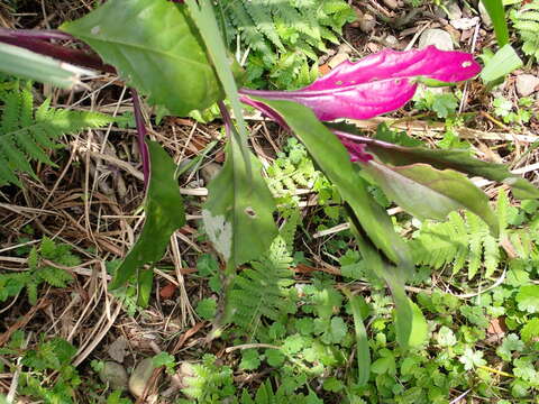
### I'd like the distance from the camera to the small stone seen at (140, 377). No need to be exact. Reply in plain English.
586 mm, roughly.

### How far away does the pebble seen at (436, 39) sit from the point where this was shot? No need to be exact. Reply in plain English.
Looks like 673 mm.

### Distance from the pebble seen at (436, 39) to the purple-pink leaf seen at (375, 82)? No need to be exact. Reply in plain English.
Approximately 217 mm.

### closer one? the elongated green leaf seen at (343, 178) / point (323, 7)
Reply in plain English.
It's the elongated green leaf seen at (343, 178).

### Guess how far the purple-pink leaf seen at (375, 82) is from the lens. No need to be exact. Reply in plain English.
It's roughly 477 mm from the lens.

